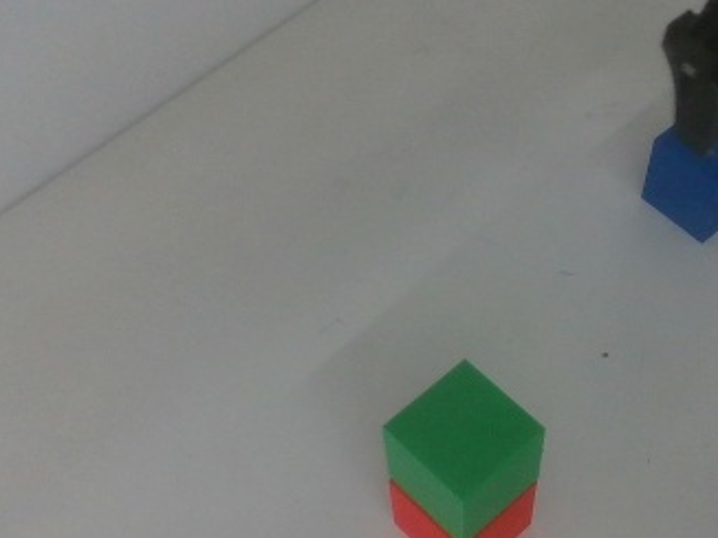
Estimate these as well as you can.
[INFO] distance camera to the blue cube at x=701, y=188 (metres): 0.581
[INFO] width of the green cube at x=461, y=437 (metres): 0.062
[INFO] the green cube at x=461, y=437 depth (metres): 0.411
